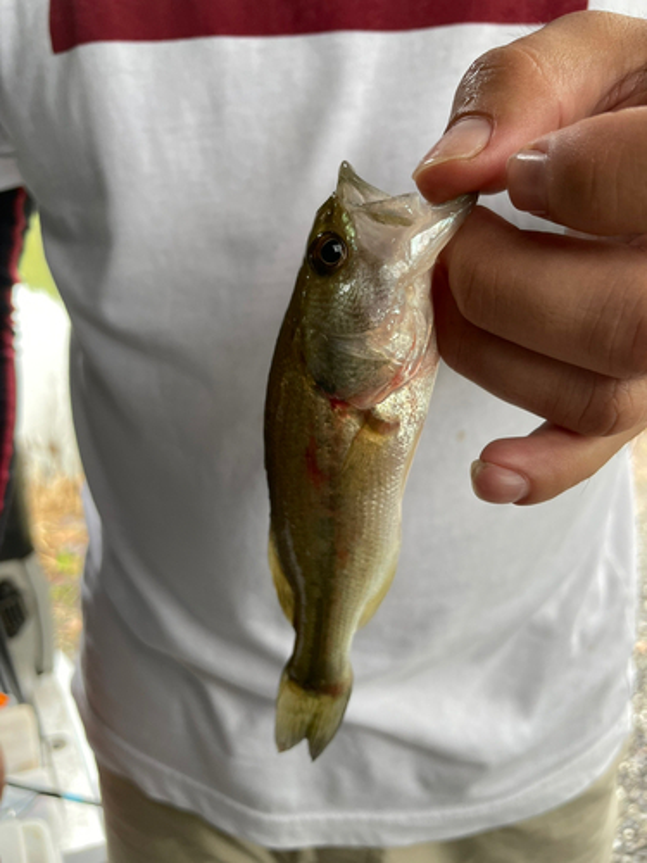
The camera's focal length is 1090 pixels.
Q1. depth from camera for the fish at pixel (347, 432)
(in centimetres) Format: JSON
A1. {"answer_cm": 23.3}

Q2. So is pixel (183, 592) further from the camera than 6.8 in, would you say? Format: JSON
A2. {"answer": true}

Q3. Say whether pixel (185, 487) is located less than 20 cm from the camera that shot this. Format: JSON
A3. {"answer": false}

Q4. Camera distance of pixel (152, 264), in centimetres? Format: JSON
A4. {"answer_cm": 25.8}

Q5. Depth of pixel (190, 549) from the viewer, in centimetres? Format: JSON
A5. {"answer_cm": 27.7}

